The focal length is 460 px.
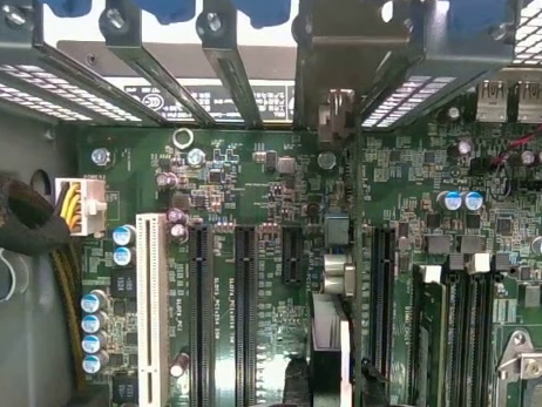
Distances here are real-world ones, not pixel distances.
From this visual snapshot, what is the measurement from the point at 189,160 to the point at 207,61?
0.097m

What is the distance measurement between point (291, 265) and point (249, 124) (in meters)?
0.064

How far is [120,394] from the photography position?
0.682 feet

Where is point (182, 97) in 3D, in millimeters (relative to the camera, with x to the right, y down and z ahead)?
(-29, -34, 156)

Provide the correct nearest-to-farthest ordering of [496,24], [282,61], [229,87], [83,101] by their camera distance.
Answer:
1. [496,24]
2. [282,61]
3. [229,87]
4. [83,101]

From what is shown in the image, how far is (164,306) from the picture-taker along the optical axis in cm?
20.6

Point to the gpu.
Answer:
(330, 358)

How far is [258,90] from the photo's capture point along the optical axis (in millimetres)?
144

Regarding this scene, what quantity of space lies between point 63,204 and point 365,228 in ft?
0.407

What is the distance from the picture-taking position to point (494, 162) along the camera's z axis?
19.9 cm

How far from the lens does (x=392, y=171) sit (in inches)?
8.15

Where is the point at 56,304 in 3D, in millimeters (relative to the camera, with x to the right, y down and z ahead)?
(-92, 44, 204)

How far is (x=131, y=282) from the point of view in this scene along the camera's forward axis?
20.8cm

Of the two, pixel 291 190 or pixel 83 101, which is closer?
pixel 83 101

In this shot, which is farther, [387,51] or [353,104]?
[353,104]

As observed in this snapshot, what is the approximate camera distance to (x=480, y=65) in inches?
4.01

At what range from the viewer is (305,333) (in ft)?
0.682

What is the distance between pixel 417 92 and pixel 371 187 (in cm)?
7.9
